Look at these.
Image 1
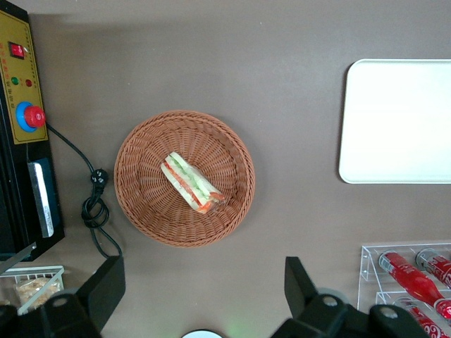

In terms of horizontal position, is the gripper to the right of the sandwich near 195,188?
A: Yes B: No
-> A
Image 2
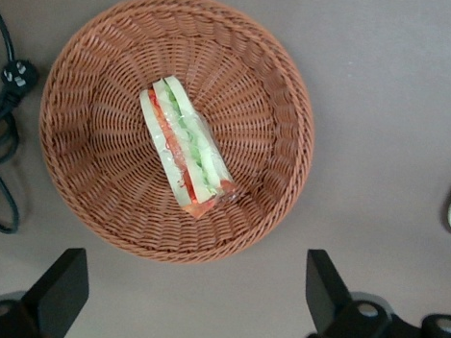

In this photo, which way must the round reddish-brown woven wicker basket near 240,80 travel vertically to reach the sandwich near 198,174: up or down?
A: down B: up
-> A
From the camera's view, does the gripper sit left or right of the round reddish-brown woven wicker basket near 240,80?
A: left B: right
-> A
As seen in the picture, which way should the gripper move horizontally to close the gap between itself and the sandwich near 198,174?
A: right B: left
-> B
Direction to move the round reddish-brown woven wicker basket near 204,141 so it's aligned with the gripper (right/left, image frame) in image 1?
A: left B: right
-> B
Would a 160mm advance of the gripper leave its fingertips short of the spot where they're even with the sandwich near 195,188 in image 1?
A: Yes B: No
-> A
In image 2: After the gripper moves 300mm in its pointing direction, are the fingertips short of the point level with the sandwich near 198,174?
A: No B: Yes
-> A
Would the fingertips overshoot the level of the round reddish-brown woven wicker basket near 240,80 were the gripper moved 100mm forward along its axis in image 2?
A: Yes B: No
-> B
